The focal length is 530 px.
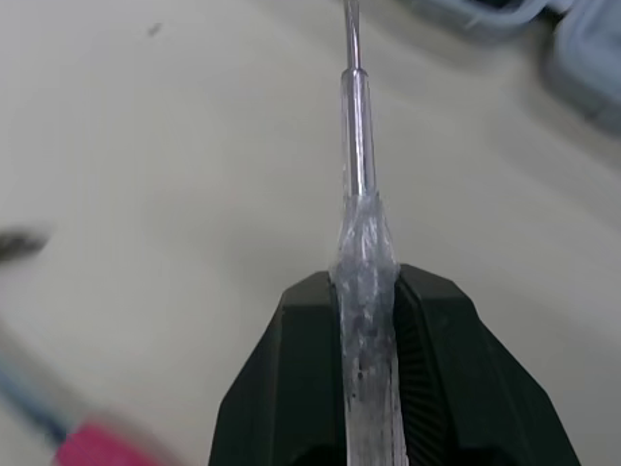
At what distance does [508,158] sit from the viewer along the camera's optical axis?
17.1 cm

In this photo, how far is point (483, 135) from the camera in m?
0.174

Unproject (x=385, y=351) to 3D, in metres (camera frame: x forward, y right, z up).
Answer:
(0.089, 0.013, -0.020)

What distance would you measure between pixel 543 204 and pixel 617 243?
0.026m

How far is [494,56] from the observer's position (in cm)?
17.9

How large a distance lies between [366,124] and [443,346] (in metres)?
0.060

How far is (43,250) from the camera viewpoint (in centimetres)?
17.7

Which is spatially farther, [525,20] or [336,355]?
[525,20]

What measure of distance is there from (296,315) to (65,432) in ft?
0.395

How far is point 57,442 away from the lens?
0.518ft

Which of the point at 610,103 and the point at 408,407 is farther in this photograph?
the point at 610,103

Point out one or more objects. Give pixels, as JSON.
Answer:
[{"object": "clear-handled screwdriver", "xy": [353, 118]}]

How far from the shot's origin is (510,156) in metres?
0.172

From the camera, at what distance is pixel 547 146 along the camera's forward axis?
0.564 ft

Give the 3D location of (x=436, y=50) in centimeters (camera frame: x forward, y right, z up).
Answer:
(18.1, 4.4, 6.3)

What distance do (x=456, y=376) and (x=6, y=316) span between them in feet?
0.525

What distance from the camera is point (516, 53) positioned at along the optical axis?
17.8cm
